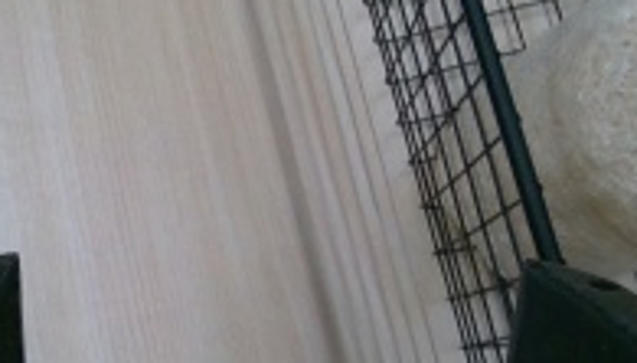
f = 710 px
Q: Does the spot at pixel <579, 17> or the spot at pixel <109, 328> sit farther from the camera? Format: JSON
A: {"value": "spot at pixel <109, 328>"}
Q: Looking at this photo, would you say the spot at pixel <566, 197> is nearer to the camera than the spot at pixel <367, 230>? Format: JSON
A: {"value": true}
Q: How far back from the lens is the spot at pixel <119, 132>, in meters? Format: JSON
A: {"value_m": 0.213}
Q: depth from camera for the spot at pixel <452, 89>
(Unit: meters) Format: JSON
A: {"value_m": 0.226}
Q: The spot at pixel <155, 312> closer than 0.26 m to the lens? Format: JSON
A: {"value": true}
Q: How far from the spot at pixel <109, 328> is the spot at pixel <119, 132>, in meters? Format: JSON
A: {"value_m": 0.060}
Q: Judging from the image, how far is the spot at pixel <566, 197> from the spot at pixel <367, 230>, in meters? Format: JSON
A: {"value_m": 0.070}
